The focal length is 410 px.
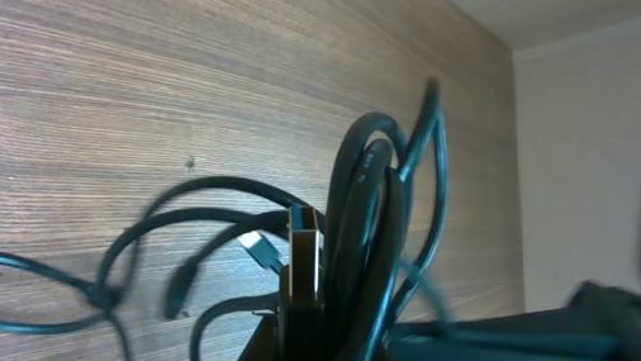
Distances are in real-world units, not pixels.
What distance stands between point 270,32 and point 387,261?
0.38 m

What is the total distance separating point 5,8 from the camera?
0.26m

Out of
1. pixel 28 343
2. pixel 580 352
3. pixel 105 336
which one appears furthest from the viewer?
pixel 105 336

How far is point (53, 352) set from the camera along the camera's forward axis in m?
0.26

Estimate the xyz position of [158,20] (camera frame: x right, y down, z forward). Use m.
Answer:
(-0.131, -0.129, 0.332)

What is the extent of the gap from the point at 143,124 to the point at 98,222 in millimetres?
81

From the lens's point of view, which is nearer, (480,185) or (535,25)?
(480,185)

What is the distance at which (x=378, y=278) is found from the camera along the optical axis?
0.259 feet

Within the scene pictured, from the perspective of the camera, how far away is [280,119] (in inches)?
16.42

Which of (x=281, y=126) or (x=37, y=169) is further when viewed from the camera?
(x=281, y=126)

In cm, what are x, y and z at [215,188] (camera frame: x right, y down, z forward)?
(-9.1, 0.7, 35.7)

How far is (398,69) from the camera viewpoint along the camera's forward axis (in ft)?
1.90

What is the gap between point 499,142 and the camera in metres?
0.83

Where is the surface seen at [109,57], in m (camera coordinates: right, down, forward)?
(-0.155, -0.090, 0.301)

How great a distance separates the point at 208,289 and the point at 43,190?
0.14 meters

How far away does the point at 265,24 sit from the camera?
413 mm

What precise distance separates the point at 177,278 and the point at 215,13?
234 millimetres

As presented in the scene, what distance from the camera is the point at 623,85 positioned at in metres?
0.78

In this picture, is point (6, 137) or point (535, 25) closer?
point (6, 137)

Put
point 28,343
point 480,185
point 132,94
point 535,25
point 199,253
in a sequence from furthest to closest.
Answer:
point 535,25 > point 480,185 > point 199,253 > point 132,94 > point 28,343

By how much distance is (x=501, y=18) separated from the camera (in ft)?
2.54

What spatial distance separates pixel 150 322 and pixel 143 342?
1.5 centimetres

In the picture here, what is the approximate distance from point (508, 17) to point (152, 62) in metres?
0.69
